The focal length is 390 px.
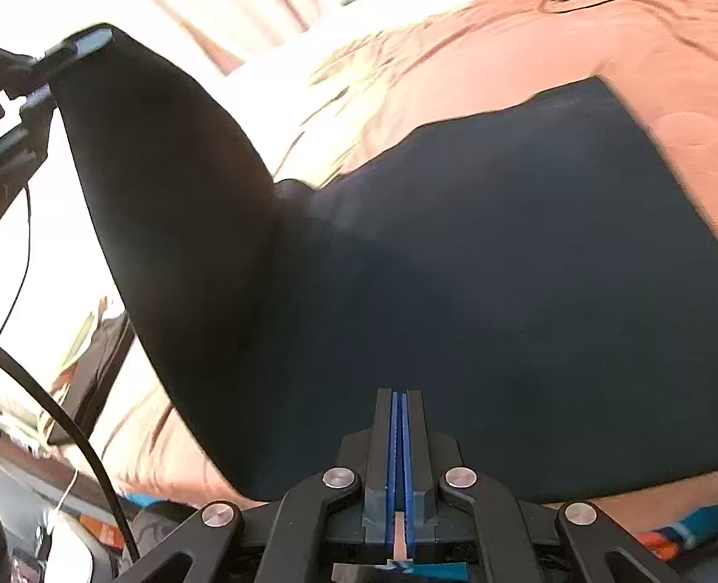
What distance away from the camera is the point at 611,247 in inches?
6.82

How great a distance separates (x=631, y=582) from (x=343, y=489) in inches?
2.33

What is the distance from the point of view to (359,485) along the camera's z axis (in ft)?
0.25

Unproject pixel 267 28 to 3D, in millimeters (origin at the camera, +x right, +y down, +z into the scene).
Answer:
(-439, -1167, 1491)

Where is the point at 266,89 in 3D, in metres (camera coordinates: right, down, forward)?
(-0.311, -0.650, 1.166)

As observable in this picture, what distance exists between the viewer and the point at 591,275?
17.3cm

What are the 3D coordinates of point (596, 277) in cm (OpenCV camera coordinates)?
(11.4, -0.8, 17.1)

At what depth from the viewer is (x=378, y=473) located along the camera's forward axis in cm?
7.9

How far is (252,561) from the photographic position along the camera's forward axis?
2.46 inches

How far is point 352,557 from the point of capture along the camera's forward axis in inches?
2.59

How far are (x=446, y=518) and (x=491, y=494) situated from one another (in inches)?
0.40

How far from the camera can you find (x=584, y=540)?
0.173ft

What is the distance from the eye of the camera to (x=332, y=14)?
1382mm

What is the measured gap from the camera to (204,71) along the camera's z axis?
1.66m

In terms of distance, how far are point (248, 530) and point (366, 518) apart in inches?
0.92

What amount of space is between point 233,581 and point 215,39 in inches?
80.72
